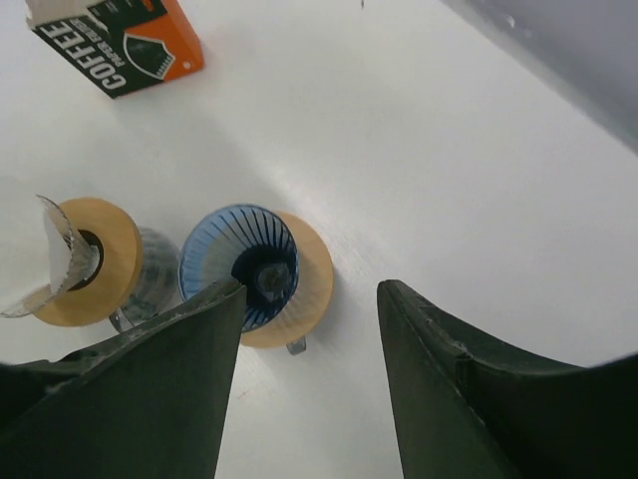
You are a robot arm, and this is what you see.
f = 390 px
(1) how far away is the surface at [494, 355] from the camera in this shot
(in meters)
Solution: 0.075 m
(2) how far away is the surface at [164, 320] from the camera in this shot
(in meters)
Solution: 0.096 m
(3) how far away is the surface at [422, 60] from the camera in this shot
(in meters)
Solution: 0.473 m
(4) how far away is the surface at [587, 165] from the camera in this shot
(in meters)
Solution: 0.420 m
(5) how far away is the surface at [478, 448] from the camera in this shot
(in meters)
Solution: 0.063 m
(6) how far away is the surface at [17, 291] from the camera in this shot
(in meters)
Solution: 0.272 m
